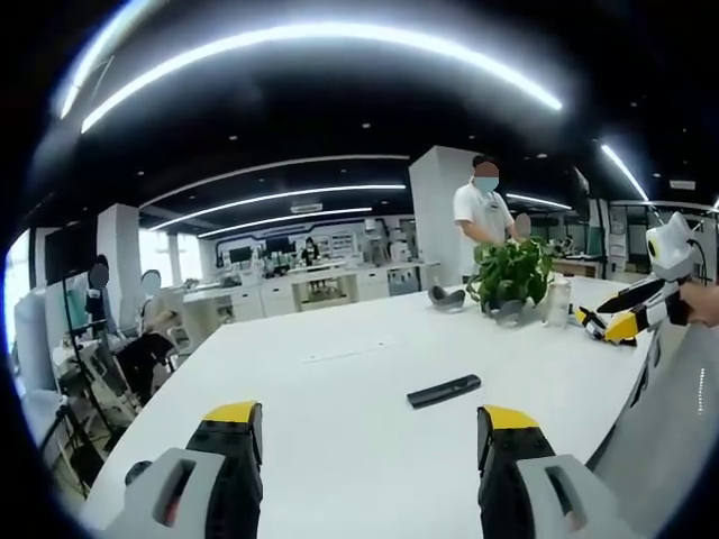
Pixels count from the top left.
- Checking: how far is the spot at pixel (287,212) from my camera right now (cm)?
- about 481.4 cm
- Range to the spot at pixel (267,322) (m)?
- about 1.054 m
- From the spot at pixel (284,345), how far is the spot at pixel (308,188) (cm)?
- about 390.6 cm
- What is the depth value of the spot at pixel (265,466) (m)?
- about 0.255 m
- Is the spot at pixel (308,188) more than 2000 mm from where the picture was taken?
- yes
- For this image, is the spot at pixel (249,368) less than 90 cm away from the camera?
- yes
